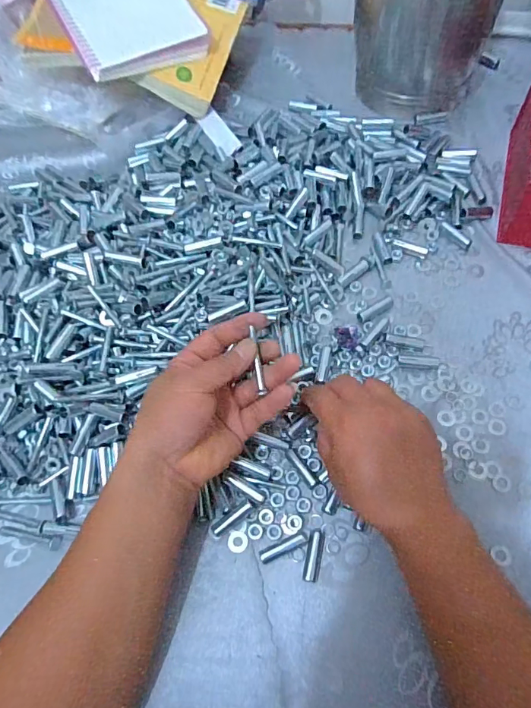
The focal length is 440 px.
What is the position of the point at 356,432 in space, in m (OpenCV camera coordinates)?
(0.067, 0.058, 0.315)

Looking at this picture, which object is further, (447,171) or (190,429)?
(447,171)

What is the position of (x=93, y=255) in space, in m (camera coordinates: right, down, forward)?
(-0.172, -0.096, 0.473)

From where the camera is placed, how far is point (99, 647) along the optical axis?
277mm

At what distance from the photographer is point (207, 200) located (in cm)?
49.4

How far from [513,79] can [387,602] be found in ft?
2.220

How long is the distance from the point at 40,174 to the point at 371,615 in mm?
625

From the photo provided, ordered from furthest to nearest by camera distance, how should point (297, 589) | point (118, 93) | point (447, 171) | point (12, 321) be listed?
point (118, 93) → point (447, 171) → point (12, 321) → point (297, 589)

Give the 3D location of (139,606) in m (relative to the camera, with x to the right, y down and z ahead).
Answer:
(-0.087, 0.175, 0.293)

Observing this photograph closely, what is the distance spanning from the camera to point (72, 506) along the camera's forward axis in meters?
0.383

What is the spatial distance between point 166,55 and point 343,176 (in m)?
0.265

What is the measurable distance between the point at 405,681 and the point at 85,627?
0.232 m

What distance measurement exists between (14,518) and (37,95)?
0.534m

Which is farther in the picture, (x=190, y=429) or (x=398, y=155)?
(x=398, y=155)

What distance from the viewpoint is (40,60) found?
2.081 ft

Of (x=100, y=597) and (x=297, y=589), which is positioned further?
(x=297, y=589)

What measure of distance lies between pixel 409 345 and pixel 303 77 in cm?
44.1

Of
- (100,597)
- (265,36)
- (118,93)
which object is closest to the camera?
(100,597)

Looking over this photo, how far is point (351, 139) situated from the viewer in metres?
0.547

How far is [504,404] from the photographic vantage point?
0.396 m

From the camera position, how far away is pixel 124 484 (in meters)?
0.306

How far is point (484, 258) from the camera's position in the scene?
0.480 meters

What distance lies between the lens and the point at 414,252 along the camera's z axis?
489 millimetres
